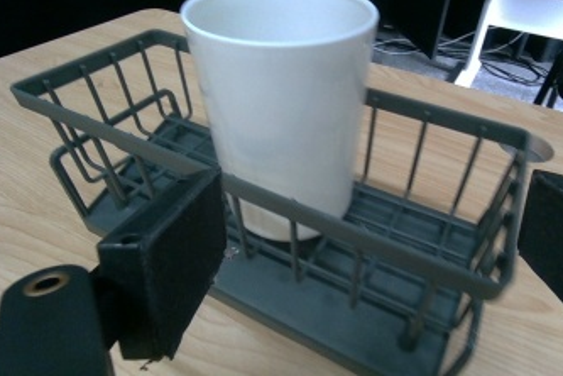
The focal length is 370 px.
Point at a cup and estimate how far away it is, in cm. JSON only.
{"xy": [279, 33], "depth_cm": 17.4}
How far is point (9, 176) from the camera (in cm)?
27.3
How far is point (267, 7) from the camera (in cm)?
16.7
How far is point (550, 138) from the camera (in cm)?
34.8
